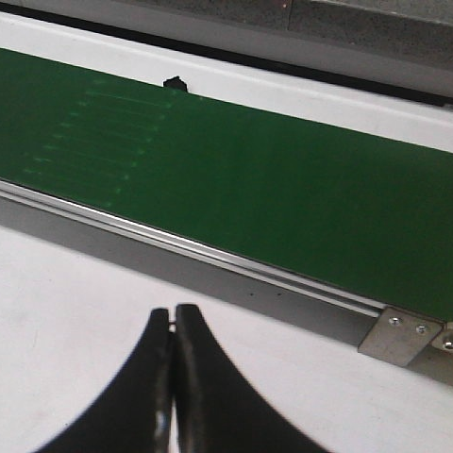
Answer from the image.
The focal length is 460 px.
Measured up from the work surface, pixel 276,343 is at 0.0 centimetres.
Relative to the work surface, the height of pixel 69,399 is 0.0 centimetres.
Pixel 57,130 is 7.0 centimetres above the work surface.
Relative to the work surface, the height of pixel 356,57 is 3.7 centimetres.
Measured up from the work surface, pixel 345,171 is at 7.0 centimetres.
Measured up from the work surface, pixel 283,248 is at 7.0 centimetres.
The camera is 33.4 centimetres above the work surface.
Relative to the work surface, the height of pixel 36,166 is 7.0 centimetres.
